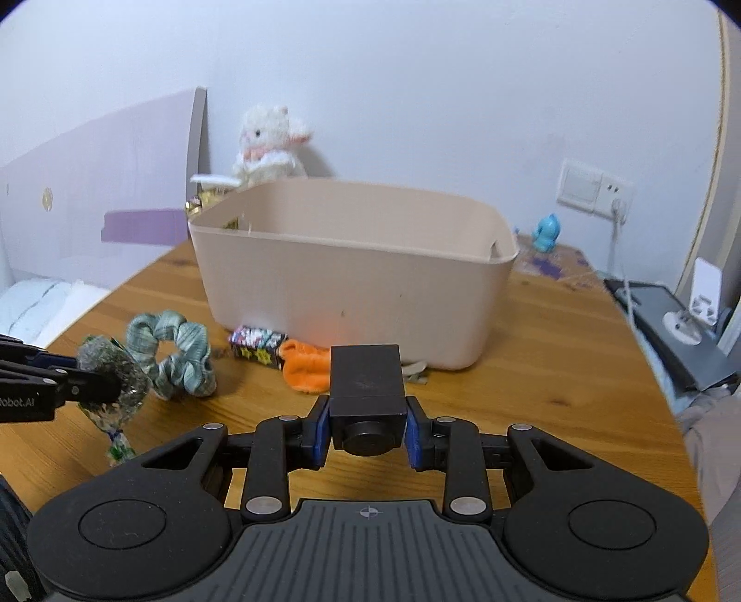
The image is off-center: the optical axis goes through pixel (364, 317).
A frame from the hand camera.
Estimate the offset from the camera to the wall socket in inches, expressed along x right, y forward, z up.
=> (18.1, 22.1, 10.9)
